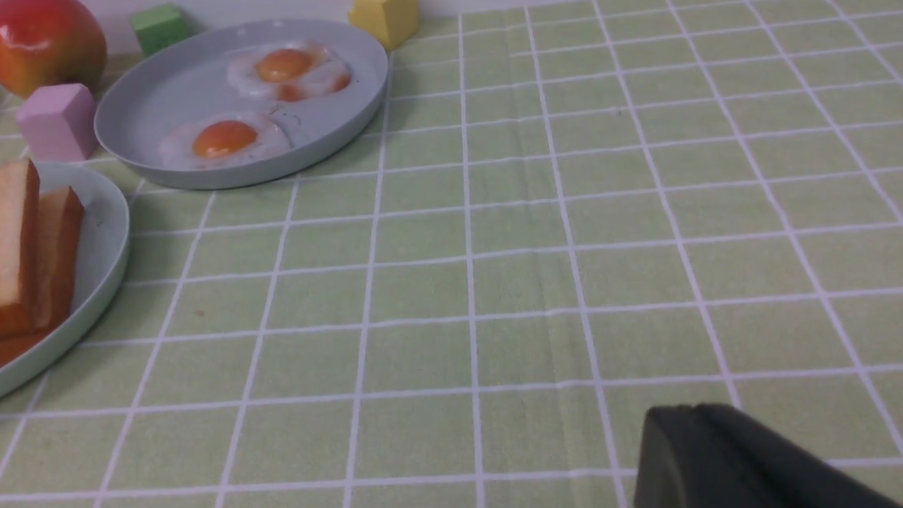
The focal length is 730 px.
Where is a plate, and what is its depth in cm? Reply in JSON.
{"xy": [173, 92], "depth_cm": 50.6}
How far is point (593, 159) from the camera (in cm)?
39.3
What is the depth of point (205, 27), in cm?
56.1
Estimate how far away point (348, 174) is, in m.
0.416
